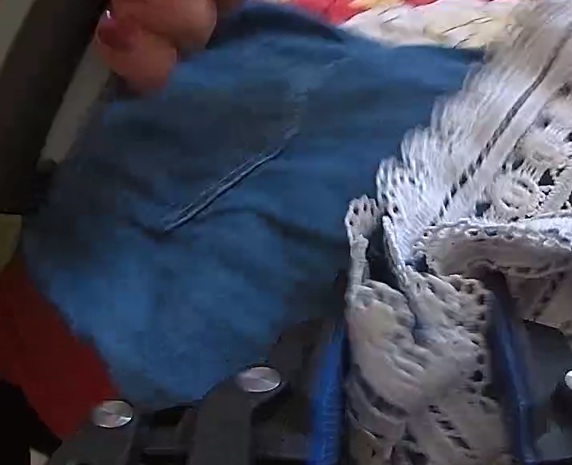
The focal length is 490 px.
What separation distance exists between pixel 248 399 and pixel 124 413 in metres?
0.02

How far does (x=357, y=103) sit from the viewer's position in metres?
0.17

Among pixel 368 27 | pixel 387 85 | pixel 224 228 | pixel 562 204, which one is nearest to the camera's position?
pixel 562 204

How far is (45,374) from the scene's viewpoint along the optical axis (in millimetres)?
155

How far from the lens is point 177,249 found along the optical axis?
0.489 feet

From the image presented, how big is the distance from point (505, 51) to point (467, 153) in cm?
4.5

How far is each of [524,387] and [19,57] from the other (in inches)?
4.95

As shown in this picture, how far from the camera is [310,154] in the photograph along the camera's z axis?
0.16 meters

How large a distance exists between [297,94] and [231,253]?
0.07 metres

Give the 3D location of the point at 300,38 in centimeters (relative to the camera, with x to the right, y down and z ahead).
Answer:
(0.4, -8.9, 21.6)

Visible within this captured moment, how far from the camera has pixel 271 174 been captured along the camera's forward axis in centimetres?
16.1

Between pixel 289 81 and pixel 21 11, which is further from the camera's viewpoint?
pixel 289 81

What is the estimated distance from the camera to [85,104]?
0.379ft

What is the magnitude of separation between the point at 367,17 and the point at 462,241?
0.639 ft

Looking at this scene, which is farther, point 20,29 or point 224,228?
point 224,228

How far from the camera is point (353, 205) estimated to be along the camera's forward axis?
0.417 feet

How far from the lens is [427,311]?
0.10 metres

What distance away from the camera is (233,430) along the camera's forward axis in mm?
72

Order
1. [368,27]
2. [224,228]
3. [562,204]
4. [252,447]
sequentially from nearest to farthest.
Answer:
[252,447]
[562,204]
[224,228]
[368,27]

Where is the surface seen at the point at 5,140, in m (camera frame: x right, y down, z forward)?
(-0.068, -0.018, 0.101)

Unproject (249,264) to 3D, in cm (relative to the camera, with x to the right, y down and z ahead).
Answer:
(-1.1, 0.9, 14.2)

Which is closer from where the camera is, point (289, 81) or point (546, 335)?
point (546, 335)

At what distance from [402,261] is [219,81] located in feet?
0.41
